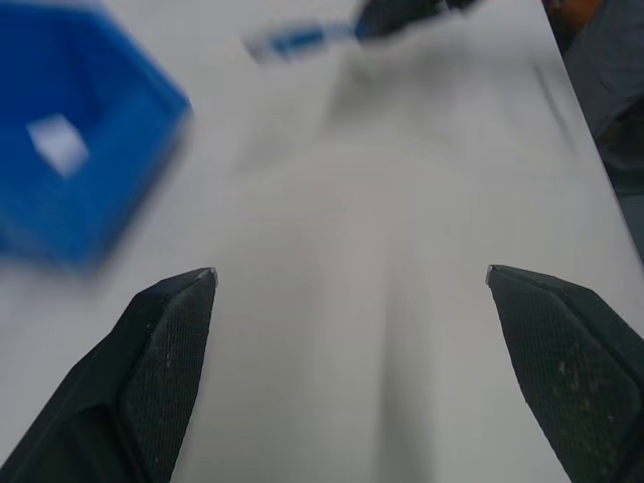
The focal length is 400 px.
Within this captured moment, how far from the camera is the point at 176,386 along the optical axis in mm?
74

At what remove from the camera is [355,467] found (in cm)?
14.2

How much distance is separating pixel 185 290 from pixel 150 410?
2.5 cm

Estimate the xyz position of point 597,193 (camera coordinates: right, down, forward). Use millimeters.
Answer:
(170, -31, 243)

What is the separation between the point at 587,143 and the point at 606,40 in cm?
79.6

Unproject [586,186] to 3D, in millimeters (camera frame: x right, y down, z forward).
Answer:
(166, -36, 247)

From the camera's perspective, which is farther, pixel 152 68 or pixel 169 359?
pixel 152 68

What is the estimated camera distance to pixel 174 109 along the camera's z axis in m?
0.22

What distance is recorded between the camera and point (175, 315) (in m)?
0.07

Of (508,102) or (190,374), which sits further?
(508,102)

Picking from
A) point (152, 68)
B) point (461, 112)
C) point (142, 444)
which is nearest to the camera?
point (142, 444)

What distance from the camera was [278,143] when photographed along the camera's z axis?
256 millimetres

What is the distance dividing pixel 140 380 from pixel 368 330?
0.13m

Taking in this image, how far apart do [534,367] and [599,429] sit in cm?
1.8

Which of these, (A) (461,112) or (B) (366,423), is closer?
(B) (366,423)

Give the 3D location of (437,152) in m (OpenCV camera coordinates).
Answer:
(0.076, -0.060, 0.262)

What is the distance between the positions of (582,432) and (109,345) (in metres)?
0.08

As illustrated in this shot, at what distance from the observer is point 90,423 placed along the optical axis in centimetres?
5.6

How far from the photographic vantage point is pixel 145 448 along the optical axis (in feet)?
0.20

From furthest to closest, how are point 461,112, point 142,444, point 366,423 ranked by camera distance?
1. point 461,112
2. point 366,423
3. point 142,444

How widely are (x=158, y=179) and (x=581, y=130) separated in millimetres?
291

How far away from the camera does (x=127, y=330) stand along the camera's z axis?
0.220ft

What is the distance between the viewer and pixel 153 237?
0.20 meters
